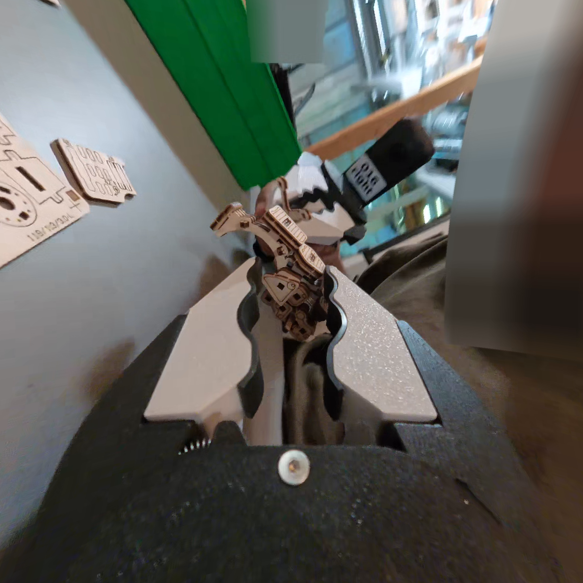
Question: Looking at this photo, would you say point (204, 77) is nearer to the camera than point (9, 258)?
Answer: no

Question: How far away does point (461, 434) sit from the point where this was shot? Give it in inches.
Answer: approximately 2.3 inches

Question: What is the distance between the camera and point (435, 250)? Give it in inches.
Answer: approximately 13.4 inches

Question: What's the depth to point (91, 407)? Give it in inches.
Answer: approximately 3.6 inches

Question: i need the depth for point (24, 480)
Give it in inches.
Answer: approximately 2.8 inches

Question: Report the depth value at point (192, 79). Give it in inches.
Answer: approximately 11.6 inches

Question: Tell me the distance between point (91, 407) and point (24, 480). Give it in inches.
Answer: approximately 0.9 inches

